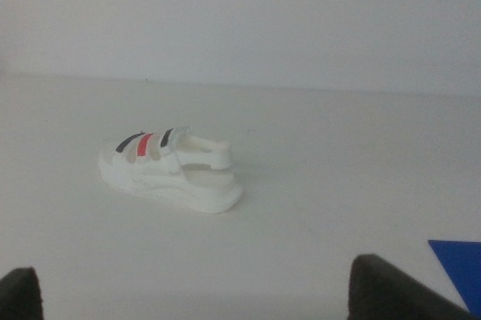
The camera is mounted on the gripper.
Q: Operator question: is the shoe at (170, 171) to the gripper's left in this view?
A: yes
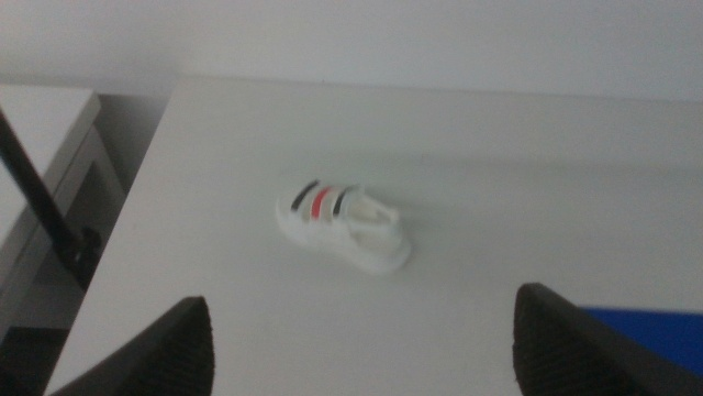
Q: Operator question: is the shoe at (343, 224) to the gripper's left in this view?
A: yes
